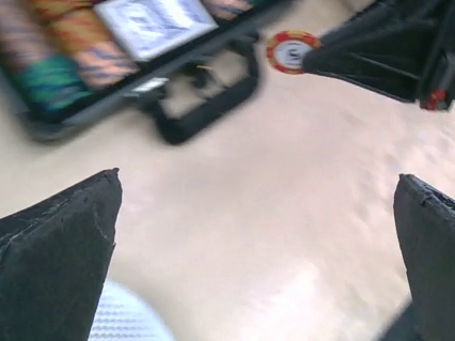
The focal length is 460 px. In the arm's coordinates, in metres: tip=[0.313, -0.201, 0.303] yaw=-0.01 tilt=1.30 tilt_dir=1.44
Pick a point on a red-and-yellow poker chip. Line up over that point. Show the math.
Red-and-yellow poker chip: at (292, 51)
Going straight down, the gripper lands at: (129, 264)
Offset right in the picture ≈ 0.065 m
Offset up in the picture ≈ 0.125 m
Picture right, in the arm's axes = (cos(yaw), sin(yaw)) = (cos(-0.01), sin(-0.01)) = (1.000, -0.010)
Picture up, in the arm's axes = (-sin(yaw), cos(yaw)) = (0.010, 1.000)
Move = offset right × picture right + offset up × picture up = 0.065 × (1.000, -0.010) + 0.125 × (0.010, 1.000) = (0.066, 0.124) m
Target = tip + move = (0.313, -0.201) + (0.066, 0.124) = (0.379, -0.077) m
Distance to move = √(0.066² + 0.124²) = 0.140 m
Lined up already (within 0.02 m)? 0.140 ≥ 0.02, so no
